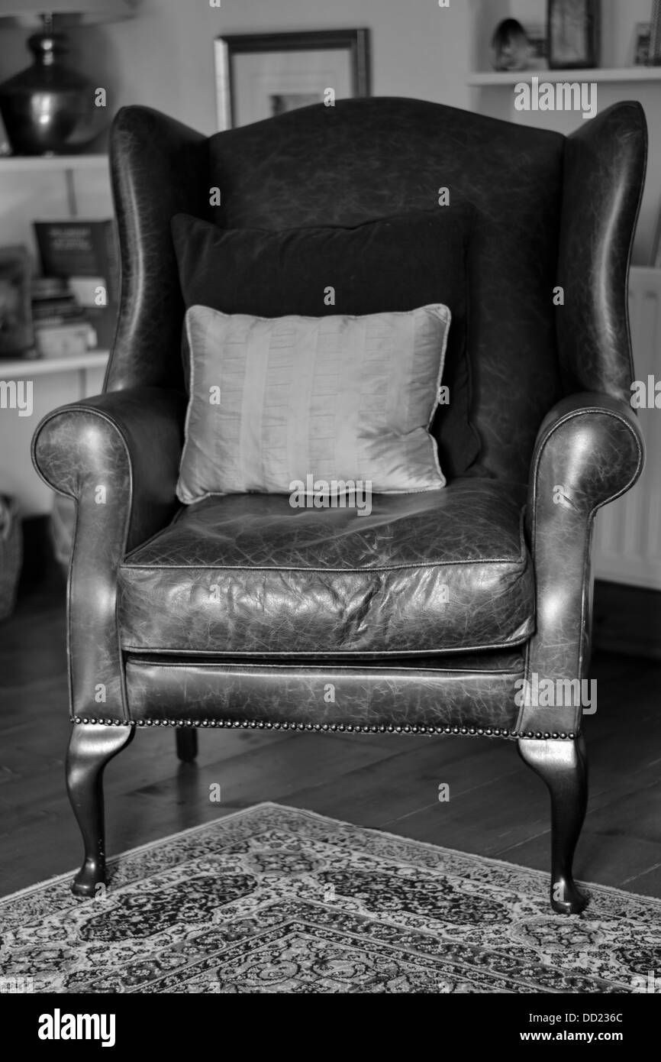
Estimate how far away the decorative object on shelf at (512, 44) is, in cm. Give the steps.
Edges: (512, 17), (512, 71)
Physical size ≈ 12.0 cm
Size in the image = 71 - 17 = 54 px
Focal length ≈ 1390 px
Distance from the camera = focal length · physical size / size in the image = 1390 · 12.0 / 54 = 308.9 cm
